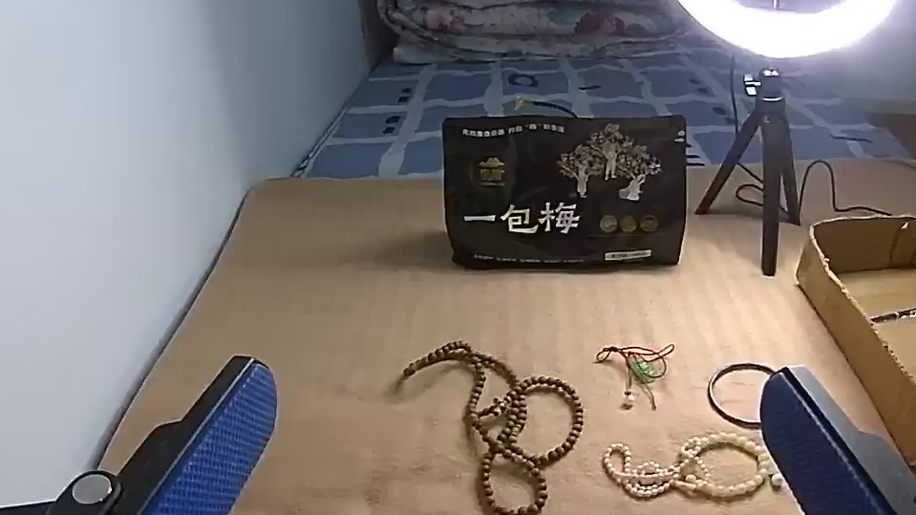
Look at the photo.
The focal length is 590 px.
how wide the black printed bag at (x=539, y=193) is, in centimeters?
I'd put it at 14.9 cm.
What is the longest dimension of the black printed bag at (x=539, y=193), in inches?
9.2 in end to end.
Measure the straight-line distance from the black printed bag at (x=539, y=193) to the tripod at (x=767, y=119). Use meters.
Best guess: 0.246 m.
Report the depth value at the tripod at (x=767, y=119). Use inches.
The camera is 21.9 in from the tripod at (x=767, y=119).
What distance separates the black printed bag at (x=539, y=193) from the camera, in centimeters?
That's 57.0 cm.
